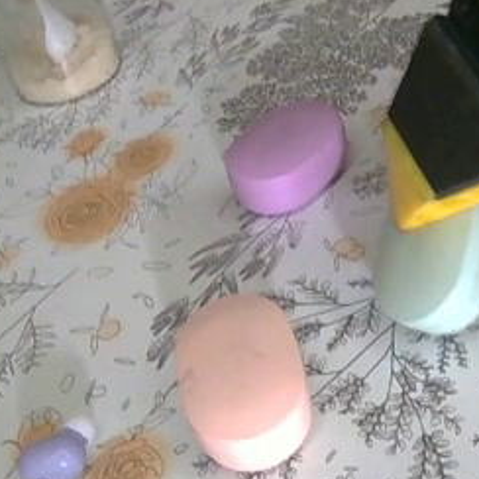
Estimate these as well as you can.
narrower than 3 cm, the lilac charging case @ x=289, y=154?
no
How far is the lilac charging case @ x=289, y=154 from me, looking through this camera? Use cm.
33 cm
